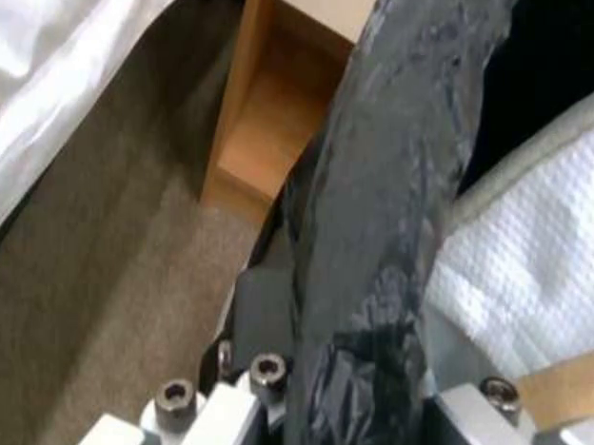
Say how far point (74, 103) is from point (366, 222). In cm, please. Reply in plain English. Answer: A string stretched from point (74, 103) to point (366, 222) would measure 17.2cm.
How far is point (74, 103) from me, looking through this camera in cm? Reply in plain English. Answer: In camera coordinates, point (74, 103) has a depth of 20.3cm.
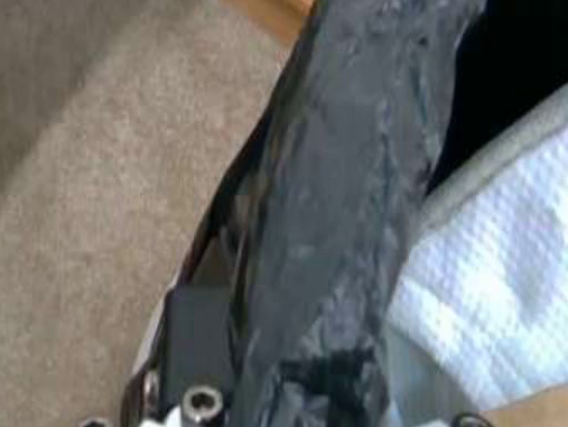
Say how far point (27, 308) is from point (182, 175). In cm, please. Reply in plain English. Answer: A string stretched from point (27, 308) to point (182, 175) would measure 22.5cm.
How far is point (59, 248) from me, looking through this camera in cm? Reply in plain English. Answer: In camera coordinates, point (59, 248) has a depth of 54.0cm.
